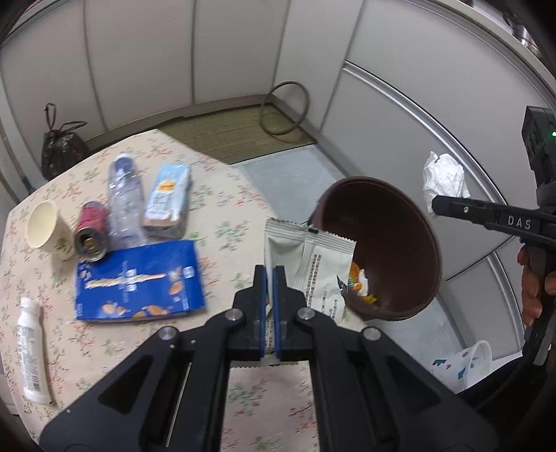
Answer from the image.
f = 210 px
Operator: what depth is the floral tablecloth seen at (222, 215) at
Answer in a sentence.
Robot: The photo places the floral tablecloth seen at (222, 215) at a depth of 12.0 in.
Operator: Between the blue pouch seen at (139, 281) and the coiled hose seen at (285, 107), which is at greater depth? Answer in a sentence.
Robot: Of the blue pouch seen at (139, 281) and the coiled hose seen at (285, 107), the more distant from the viewpoint is the coiled hose.
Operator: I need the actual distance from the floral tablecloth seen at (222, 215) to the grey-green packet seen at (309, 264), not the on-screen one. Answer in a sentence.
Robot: The segment joining the floral tablecloth seen at (222, 215) and the grey-green packet seen at (309, 264) has a length of 7.9 in.
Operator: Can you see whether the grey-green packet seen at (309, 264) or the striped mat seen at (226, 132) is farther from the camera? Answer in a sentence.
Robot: Between the grey-green packet seen at (309, 264) and the striped mat seen at (226, 132), the one lying at greater depth is the striped mat.
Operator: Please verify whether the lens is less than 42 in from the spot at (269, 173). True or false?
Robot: True.
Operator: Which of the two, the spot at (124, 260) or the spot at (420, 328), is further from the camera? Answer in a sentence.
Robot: In terms of distance to the camera, between the spot at (124, 260) and the spot at (420, 328) the larger belongs to the spot at (420, 328).
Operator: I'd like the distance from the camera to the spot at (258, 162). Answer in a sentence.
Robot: The depth of the spot at (258, 162) is 30.0 in.
